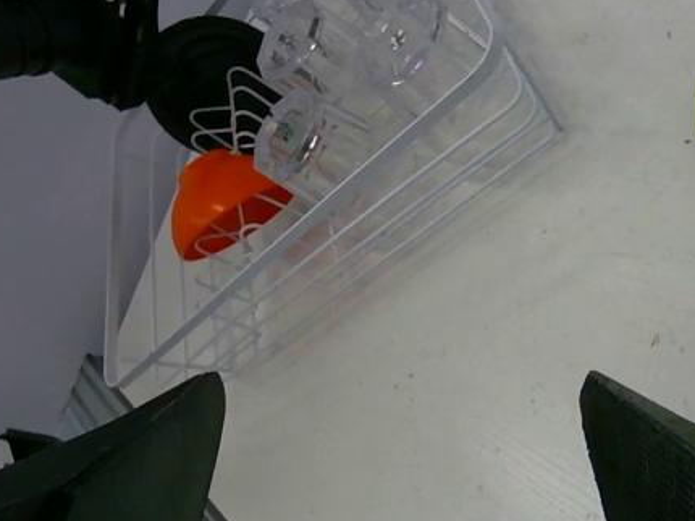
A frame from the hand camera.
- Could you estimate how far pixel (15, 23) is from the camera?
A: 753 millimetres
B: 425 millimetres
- B
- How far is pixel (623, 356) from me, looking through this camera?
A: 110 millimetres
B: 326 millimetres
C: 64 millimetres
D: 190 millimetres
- B
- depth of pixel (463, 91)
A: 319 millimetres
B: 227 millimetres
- A
